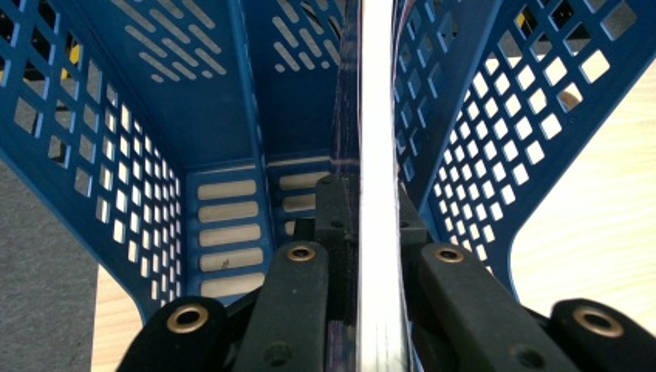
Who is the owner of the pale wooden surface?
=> The photo does not show that.
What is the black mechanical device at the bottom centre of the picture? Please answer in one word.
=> Gripper
Does the camera see the spot at (232, 117) at a greater distance than point (45, 90)?
=> yes
Looking at this photo, what's the depth of point (25, 168)? (Unit: cm)
=> 12.0 centimeters
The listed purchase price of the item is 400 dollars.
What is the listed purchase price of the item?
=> 400 dollars
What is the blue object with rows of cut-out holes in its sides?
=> It is a blue plastic holder with perforated sides, resembling a magazine file or rack.
